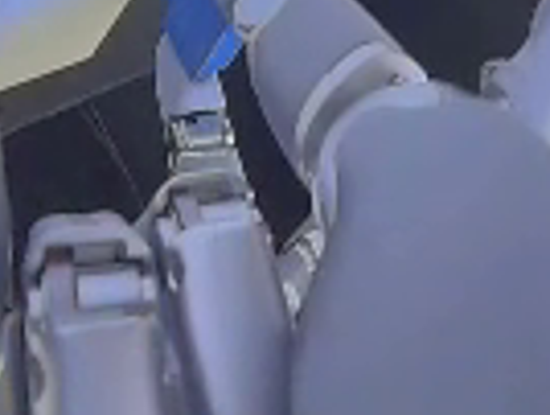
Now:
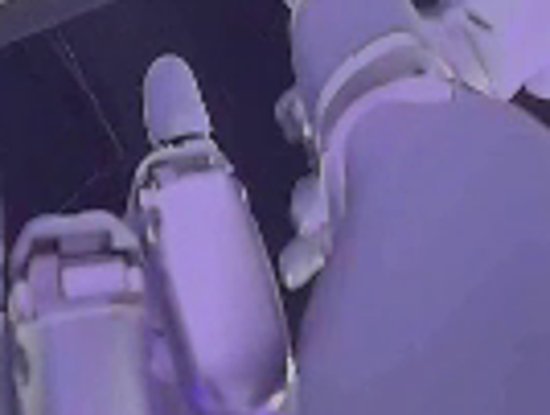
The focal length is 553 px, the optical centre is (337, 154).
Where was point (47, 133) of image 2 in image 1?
[79, 205]
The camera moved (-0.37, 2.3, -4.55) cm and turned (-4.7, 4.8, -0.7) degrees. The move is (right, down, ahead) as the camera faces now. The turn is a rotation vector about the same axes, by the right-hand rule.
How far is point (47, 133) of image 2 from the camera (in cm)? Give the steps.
Match in image 1: (79, 205)
Lens distortion: too large to triangulate
Depth: about 88.5 cm
